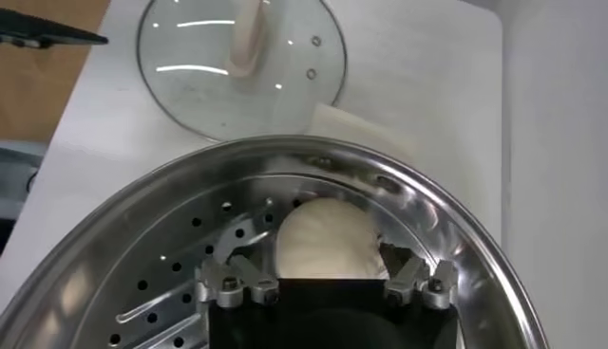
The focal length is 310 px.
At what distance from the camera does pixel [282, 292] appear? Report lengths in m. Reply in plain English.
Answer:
Seen from the camera, pixel [282, 292] lies at a depth of 0.149 metres.
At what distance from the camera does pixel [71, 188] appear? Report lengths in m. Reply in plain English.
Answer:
Seen from the camera, pixel [71, 188] lies at a depth of 0.358 metres.
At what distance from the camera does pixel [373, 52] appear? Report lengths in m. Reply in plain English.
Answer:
Seen from the camera, pixel [373, 52] lies at a depth of 0.470 metres.
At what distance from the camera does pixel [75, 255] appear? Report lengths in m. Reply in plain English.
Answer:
Seen from the camera, pixel [75, 255] lies at a depth of 0.212 metres.
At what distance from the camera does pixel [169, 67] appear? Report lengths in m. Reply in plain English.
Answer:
Seen from the camera, pixel [169, 67] lies at a depth of 0.408 metres.
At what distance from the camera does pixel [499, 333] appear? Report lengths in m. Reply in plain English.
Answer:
Seen from the camera, pixel [499, 333] lies at a depth of 0.221 metres.
